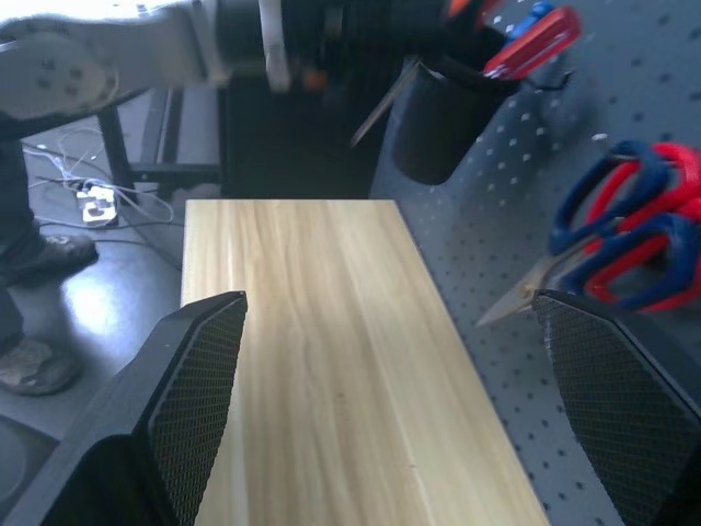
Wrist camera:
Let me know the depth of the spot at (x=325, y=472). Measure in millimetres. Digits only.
357

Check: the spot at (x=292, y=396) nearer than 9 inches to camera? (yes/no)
No

